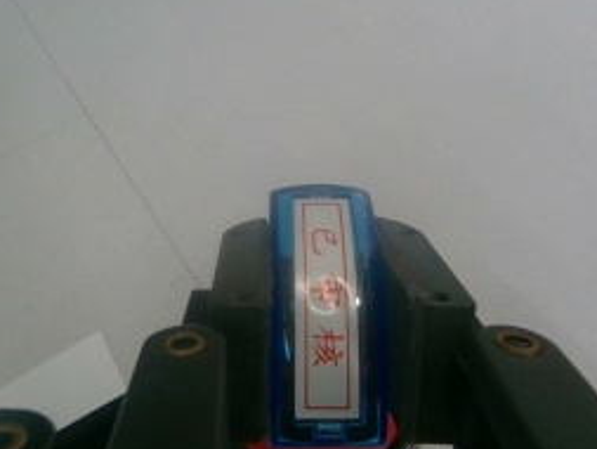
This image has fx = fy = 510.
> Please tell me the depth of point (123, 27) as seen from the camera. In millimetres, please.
245
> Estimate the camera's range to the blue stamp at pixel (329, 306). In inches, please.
3.5
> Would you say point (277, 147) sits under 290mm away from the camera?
Yes
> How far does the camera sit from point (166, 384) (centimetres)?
6.2
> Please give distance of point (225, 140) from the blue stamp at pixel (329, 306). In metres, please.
0.137
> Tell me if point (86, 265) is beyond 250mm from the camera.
No
